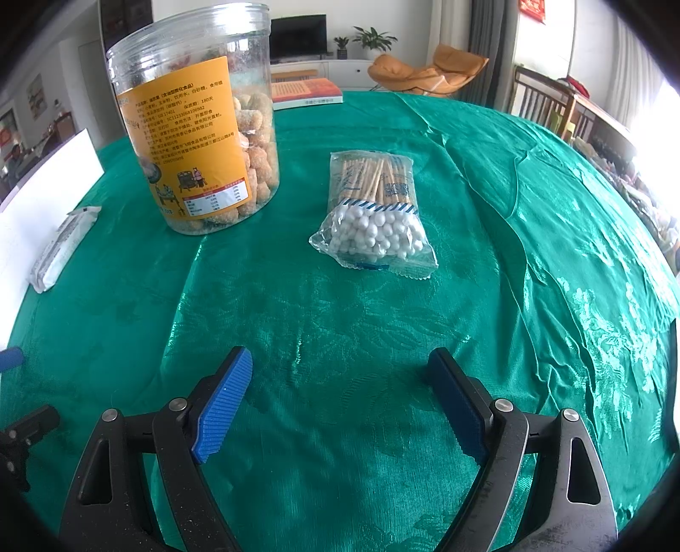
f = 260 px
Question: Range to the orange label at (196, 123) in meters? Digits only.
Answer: 0.112

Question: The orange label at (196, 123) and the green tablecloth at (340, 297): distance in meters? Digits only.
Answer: 0.128

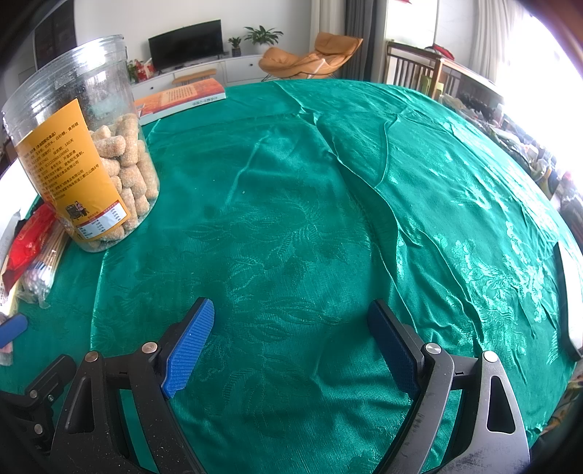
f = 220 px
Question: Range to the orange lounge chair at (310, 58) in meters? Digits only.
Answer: 1.296

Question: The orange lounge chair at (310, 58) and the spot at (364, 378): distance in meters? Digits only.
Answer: 1.895

